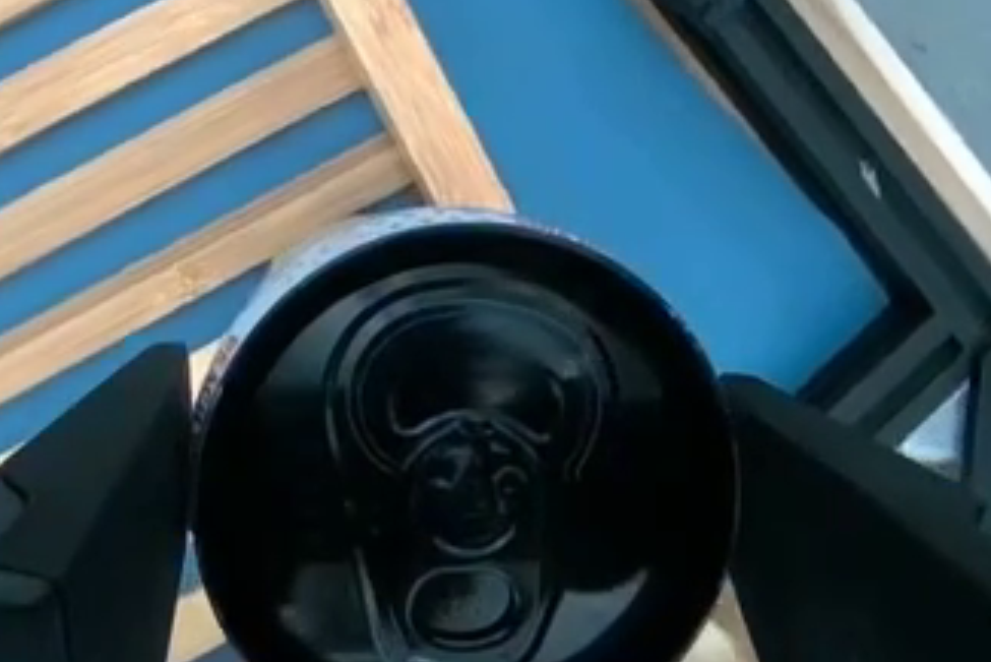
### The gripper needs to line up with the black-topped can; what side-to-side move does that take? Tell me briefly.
Maybe 0.2 centimeters to the left.

